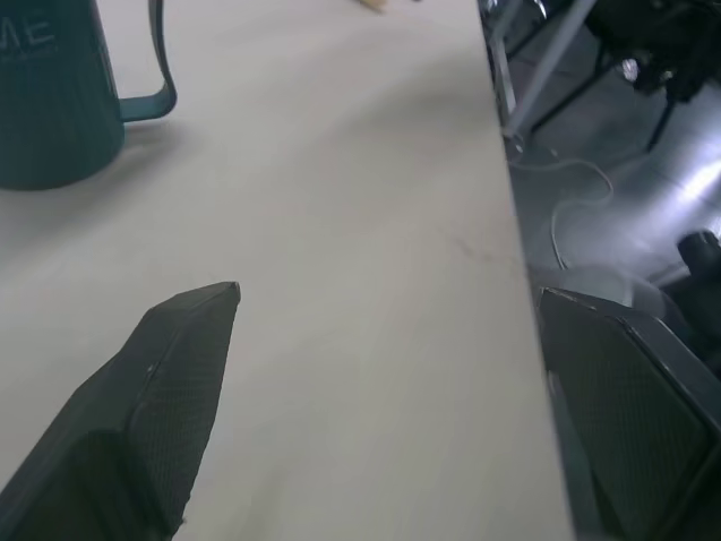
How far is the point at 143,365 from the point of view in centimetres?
6.3

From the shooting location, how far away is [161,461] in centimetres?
6.3

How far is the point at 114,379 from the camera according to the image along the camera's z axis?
0.061 metres

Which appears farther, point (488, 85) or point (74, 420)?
point (488, 85)

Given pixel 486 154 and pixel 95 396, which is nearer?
pixel 95 396

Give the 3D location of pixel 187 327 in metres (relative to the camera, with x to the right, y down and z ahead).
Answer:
(-0.028, 0.009, 0.072)

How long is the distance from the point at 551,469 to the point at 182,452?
15.7cm

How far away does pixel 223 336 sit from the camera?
9.1 cm

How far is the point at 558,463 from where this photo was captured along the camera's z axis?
0.178 meters

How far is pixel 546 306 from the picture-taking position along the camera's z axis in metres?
0.099

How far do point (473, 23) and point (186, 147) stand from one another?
0.315m

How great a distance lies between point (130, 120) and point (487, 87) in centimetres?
25.9

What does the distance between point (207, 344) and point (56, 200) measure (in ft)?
0.609

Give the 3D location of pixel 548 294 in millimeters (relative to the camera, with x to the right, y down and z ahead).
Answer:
(41, 5, 98)

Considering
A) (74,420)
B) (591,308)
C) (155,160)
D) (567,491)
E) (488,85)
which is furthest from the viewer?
(488,85)

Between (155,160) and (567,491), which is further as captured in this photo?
(155,160)

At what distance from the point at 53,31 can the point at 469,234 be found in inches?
8.21

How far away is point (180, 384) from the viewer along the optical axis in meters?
0.069

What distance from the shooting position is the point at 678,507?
0.198 feet

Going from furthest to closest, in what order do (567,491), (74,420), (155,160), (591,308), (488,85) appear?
(488,85) → (155,160) → (567,491) → (591,308) → (74,420)

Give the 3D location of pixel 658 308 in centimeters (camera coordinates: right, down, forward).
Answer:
(27.3, 3.5, 40.5)

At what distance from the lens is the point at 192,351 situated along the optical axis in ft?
0.241
